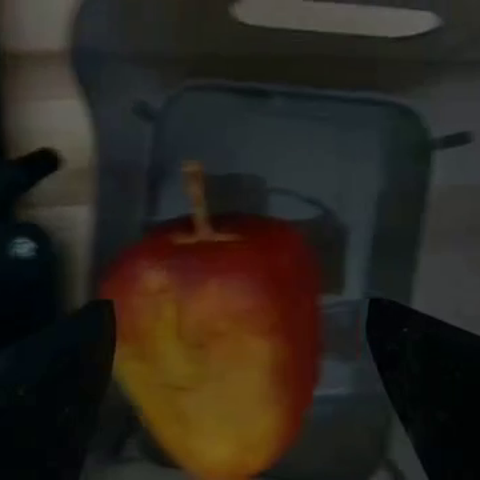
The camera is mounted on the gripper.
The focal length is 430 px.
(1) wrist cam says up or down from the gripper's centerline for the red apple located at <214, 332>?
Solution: down
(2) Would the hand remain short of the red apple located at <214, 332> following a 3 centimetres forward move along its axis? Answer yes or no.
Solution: No.
